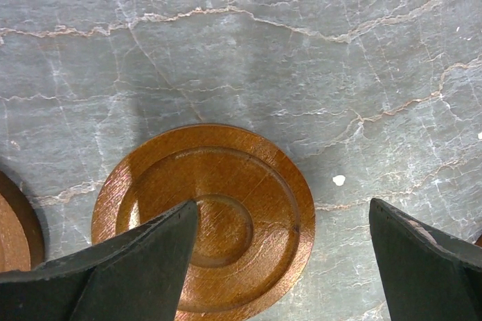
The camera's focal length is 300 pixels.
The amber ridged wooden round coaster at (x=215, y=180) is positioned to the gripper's left.
